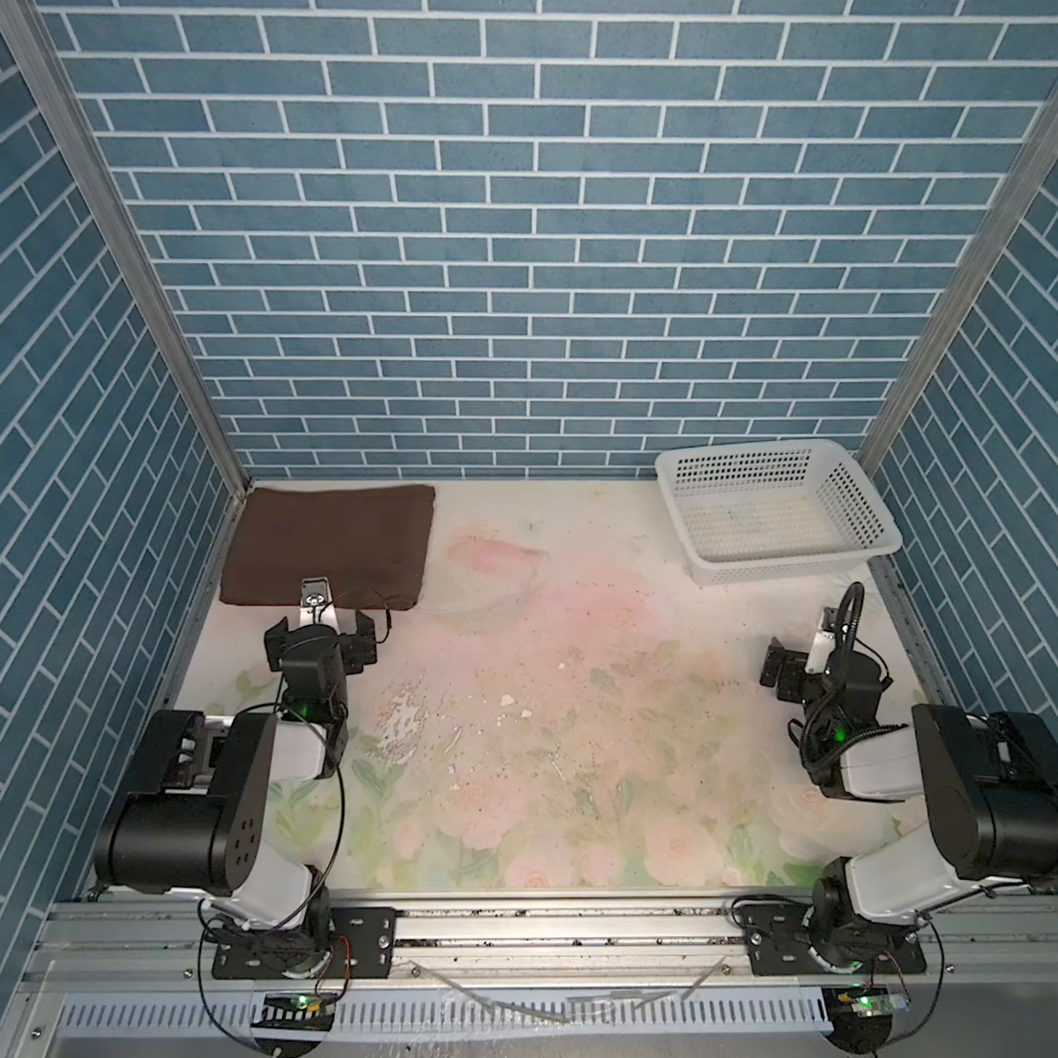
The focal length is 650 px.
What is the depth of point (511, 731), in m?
0.923
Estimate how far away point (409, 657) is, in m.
1.011
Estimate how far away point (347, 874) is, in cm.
80.6
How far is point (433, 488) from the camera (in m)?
1.200
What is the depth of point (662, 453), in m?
1.140
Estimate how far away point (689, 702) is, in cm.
95.3
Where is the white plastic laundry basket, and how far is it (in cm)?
(739, 511), 118.8 cm
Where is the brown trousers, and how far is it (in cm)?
(372, 546), 111.9 cm
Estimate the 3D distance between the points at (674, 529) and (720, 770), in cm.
36.4
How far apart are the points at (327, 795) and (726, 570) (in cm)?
66.8
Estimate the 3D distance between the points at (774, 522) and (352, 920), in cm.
91.2
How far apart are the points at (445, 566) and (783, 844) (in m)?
0.643
